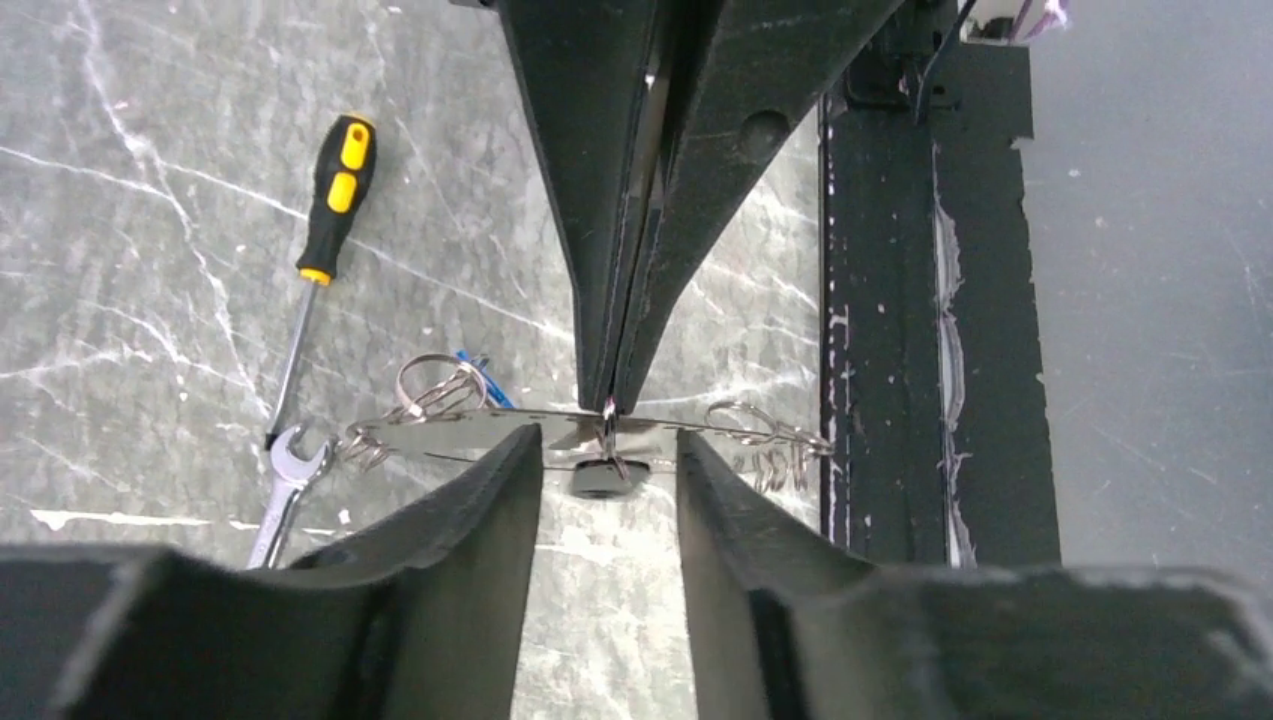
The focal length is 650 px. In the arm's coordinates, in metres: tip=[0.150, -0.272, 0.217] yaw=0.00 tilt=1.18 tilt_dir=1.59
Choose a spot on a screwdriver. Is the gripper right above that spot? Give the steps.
Screwdriver: pixel (347, 153)
Spot straight below the gripper: (642, 507)
Gap right in the image ≈ -0.170 m
Gap up in the image ≈ 0.194 m
Image right, in the arm's axes = (cos(yaw), sin(yaw)) = (cos(0.00), sin(0.00)) = (1.000, 0.000)
Image up, in the arm's axes = (-sin(yaw), cos(yaw)) = (0.000, 1.000)
Move = gap right · image right + gap up · image up = -0.170 · (1.000, 0.000) + 0.194 · (0.000, 1.000) = (-0.170, 0.194) m
Target = tip + move = (0.150, -0.272) + (-0.170, 0.194) = (-0.020, -0.078) m
Distance to move = √((-0.170)² + 0.194²) = 0.258 m
Lined up (within 0.02 m)? 0.258 ≥ 0.02, so no
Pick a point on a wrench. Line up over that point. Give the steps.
Wrench: pixel (297, 471)
Spot straight below the gripper: (642, 507)
Gap right in the image ≈ -0.187 m
Gap up in the image ≈ 0.016 m
Image right, in the arm's axes = (cos(yaw), sin(yaw)) = (cos(0.00), sin(0.00)) = (1.000, 0.000)
Image up, in the arm's axes = (-sin(yaw), cos(yaw)) = (0.000, 1.000)
Move = gap right · image right + gap up · image up = -0.187 · (1.000, 0.000) + 0.016 · (0.000, 1.000) = (-0.187, 0.016) m
Target = tip + move = (0.150, -0.272) + (-0.187, 0.016) = (-0.037, -0.256) m
Distance to move = √((-0.187)² + 0.016²) = 0.188 m
Already lined up (within 0.02 m)? 0.188 ≥ 0.02, so no
